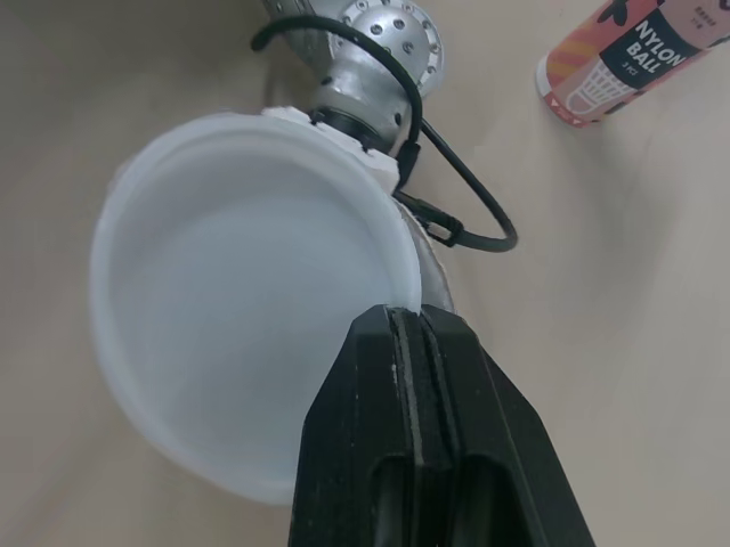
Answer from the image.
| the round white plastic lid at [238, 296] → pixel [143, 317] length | 2.2 cm |
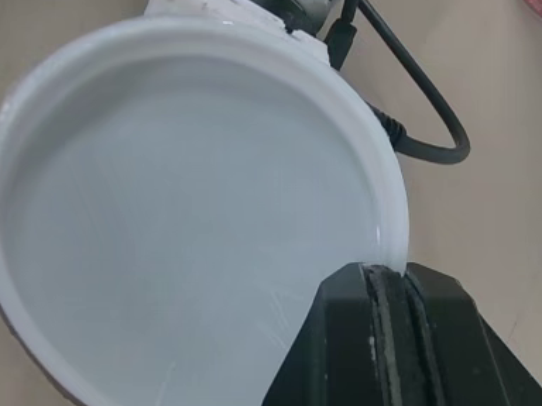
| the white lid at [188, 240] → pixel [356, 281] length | 4.3 cm |
